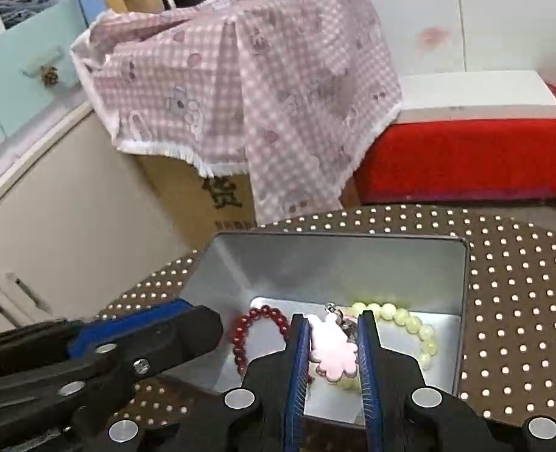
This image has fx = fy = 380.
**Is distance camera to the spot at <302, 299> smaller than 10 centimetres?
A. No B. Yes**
A. No

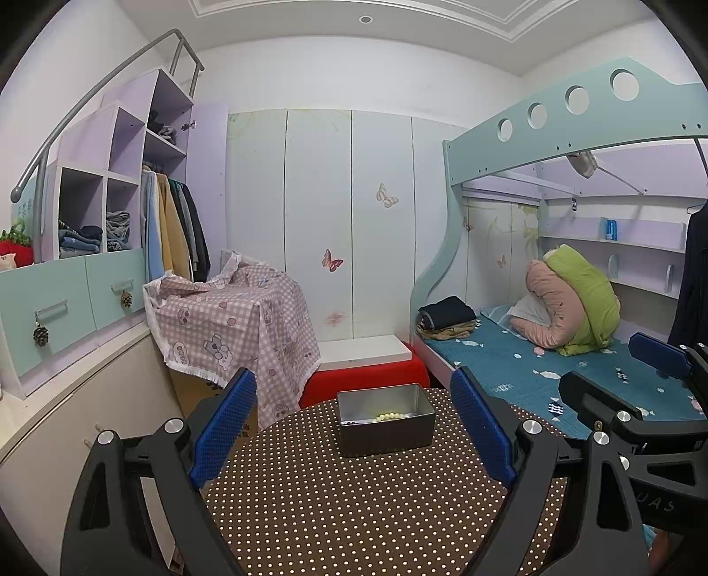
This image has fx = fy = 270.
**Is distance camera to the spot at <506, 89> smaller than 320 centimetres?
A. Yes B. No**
A. Yes

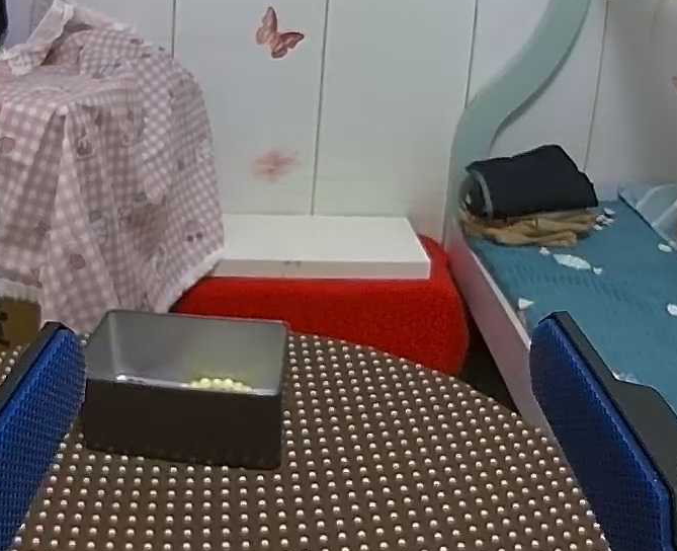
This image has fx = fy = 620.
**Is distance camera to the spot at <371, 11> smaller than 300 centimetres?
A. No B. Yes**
B. Yes

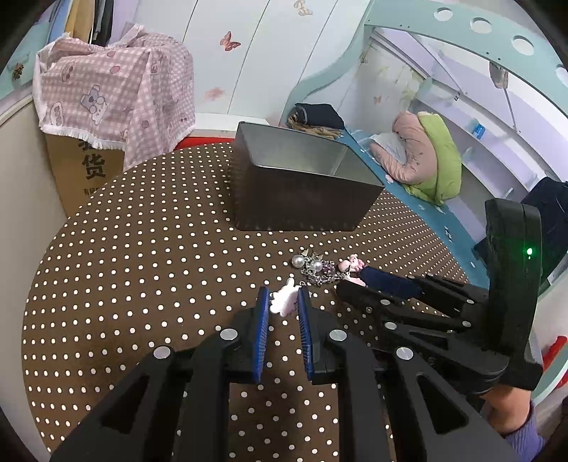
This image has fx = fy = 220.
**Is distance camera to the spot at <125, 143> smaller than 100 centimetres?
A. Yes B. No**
A. Yes

